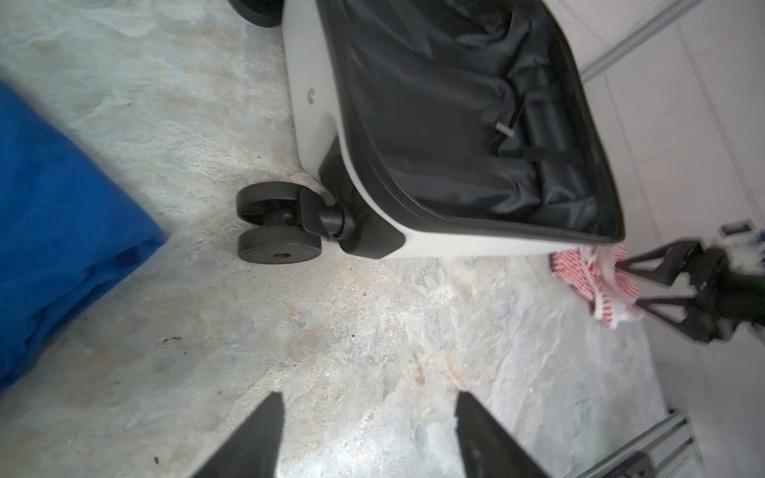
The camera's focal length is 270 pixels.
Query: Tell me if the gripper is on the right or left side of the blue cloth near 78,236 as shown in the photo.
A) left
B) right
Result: B) right
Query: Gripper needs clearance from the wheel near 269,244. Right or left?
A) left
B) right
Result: B) right
